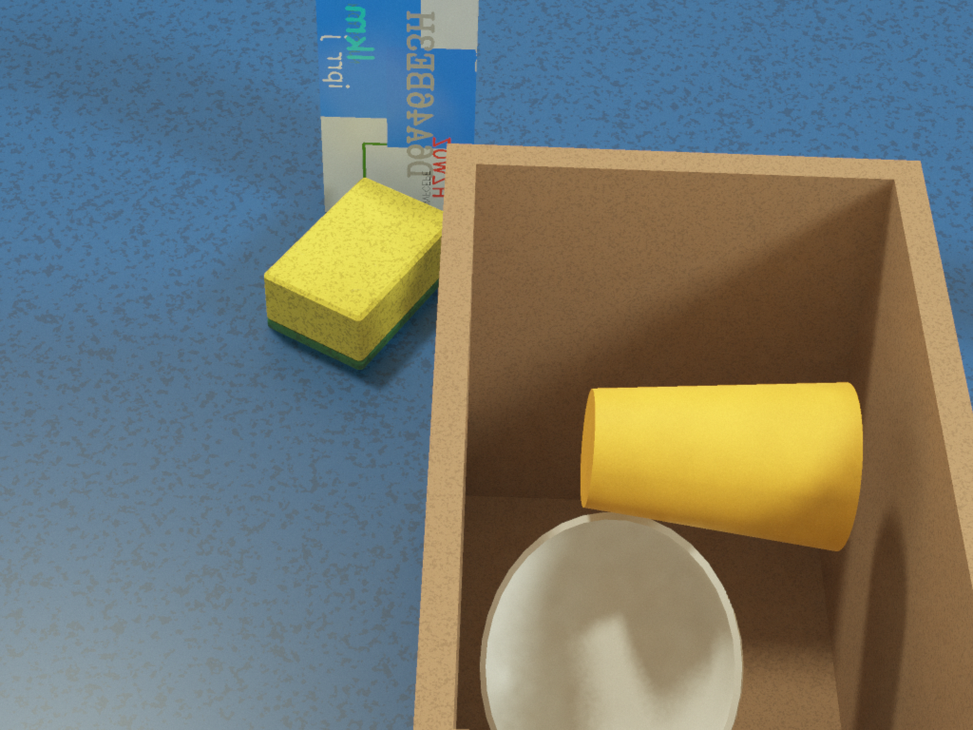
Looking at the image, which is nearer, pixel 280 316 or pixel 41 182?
pixel 280 316

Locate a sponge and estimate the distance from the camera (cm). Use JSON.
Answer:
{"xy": [356, 274], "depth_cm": 100.0}

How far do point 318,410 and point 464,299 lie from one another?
27.0 centimetres

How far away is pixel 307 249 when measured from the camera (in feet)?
3.320

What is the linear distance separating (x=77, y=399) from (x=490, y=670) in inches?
12.39

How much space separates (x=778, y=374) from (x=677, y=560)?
0.505 ft

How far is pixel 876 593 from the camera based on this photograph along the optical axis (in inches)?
31.29

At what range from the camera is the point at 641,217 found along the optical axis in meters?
0.808

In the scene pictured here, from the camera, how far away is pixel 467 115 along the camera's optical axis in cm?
103.8

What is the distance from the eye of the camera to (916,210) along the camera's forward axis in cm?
77.6

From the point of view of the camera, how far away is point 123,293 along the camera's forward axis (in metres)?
1.042

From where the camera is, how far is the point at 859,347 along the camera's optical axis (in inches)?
33.42

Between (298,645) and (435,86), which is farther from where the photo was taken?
(435,86)

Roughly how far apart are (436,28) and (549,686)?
37.8cm

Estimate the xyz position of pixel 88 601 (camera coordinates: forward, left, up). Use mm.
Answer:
(898, 189, -112)

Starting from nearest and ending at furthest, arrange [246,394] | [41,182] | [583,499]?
1. [583,499]
2. [246,394]
3. [41,182]

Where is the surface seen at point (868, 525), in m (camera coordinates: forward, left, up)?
(0.815, -0.165, -0.069)

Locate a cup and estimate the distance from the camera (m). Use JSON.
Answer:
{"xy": [729, 458], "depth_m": 0.722}

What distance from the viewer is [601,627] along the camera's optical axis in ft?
2.574
